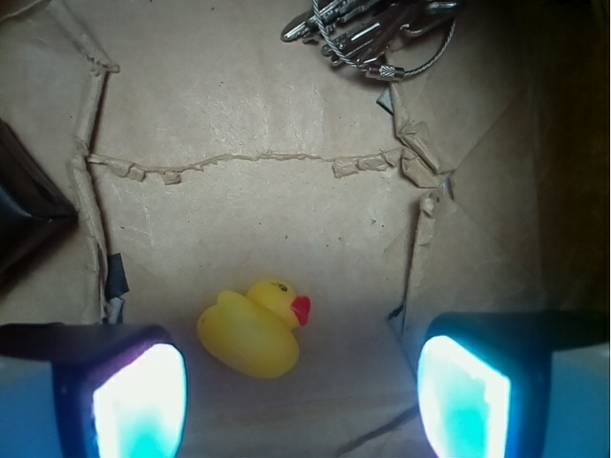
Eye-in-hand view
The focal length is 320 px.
**Range to the spot at pixel x=516, y=242?**
11.6 cm

**Along the viewing direction, how far away is the spot at pixel x=168, y=314?**
10.8 cm

**Less than 20 cm from the camera: is that where the spot at pixel x=238, y=71 is? Write 1 for yes and 0 for no.**
1

